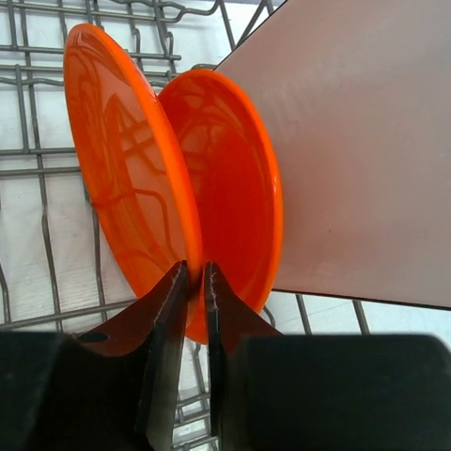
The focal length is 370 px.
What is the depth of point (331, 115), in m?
0.175
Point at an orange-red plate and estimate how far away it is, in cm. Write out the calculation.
Position in the image: (216, 122)
Edge pixels: (201, 69), (265, 301)
Apparent size = sqrt((265 - 201)**2 + (301 - 69)**2) = 241 px
Real size ~ 11.5 cm
Distance from the camera = focal length * real size / apparent size = 370 * 11.5 / 241 = 17.7 cm
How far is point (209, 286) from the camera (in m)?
0.117
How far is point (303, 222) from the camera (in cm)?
19.7
